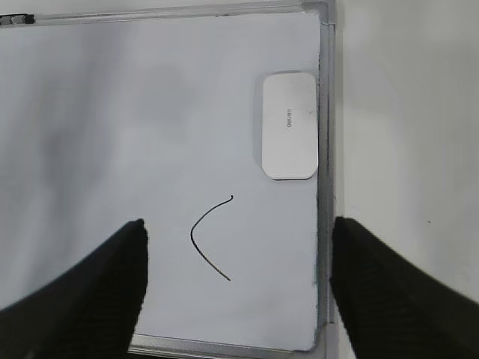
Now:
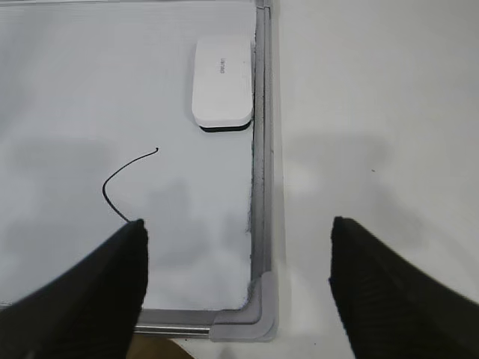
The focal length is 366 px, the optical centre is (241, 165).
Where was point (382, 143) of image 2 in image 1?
[440, 197]
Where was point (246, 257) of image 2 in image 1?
[313, 307]
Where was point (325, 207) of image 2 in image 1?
hidden
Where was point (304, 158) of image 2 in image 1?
[365, 209]
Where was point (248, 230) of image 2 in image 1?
[314, 283]
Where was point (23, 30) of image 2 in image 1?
[96, 54]
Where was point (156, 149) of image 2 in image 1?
[231, 196]
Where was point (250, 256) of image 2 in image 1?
[316, 307]
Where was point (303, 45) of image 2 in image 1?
[368, 74]
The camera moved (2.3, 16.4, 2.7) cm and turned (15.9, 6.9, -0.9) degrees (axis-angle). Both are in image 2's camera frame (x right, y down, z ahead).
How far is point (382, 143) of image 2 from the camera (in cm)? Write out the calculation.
In image 1: (440, 197)
Lens distortion: small
Without the rotation = (440, 197) rotated by (-15.9, -6.9, 0.9) degrees = (395, 303)
Shift in y = 303 - 143 = 160 px
Pixels from centre = 303 - 165 = 138 px
Depth = (focal length × move down - pixels from centre × move ahead) / shift = (366 × 16.4 - 138 × 2.7) / 160 = (6002.4 - 372.6) / 160 = 5629.8 / 160 = 35.2 cm
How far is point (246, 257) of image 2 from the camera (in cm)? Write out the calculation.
In image 1: (313, 307)
Lens distortion: small
Without the rotation = (313, 307) rotated by (-15.9, -6.9, 0.9) degrees = (272, 439)
Shift in y = 439 - 257 = 182 px
Pixels from centre = 439 - 165 = 274 px
Depth = (focal length × move down - pixels from centre × move ahead) / shift = (366 × 16.4 - 274 × 2.7) / 182 = (6002.4 - 739.8) / 182 = 5262.6 / 182 = 28.9 cm
